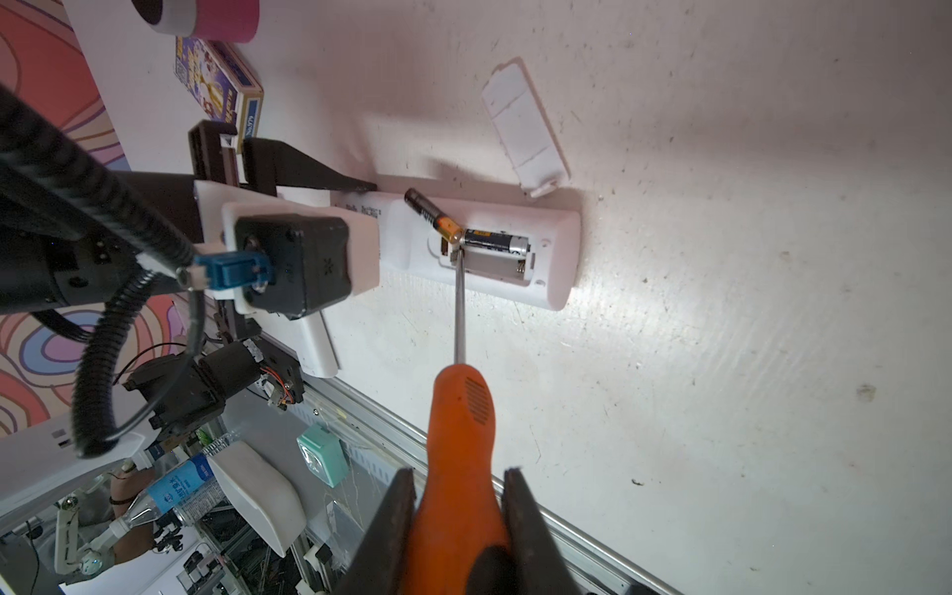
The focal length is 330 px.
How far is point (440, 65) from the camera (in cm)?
18.3
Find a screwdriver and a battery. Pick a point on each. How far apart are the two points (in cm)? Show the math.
Screwdriver: at (457, 542), depth ≈ 6.6 cm
Battery: at (477, 238), depth ≈ 18.7 cm
Gap across the image ≈ 7.7 cm
Depth gap = 18.7 - 6.6 = 12.1 cm
Total distance = √(gap across the image² + depth gap²) = √(7.7² + 12.1²) = 14.3 cm
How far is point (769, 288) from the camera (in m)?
0.142
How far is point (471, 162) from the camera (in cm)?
19.5
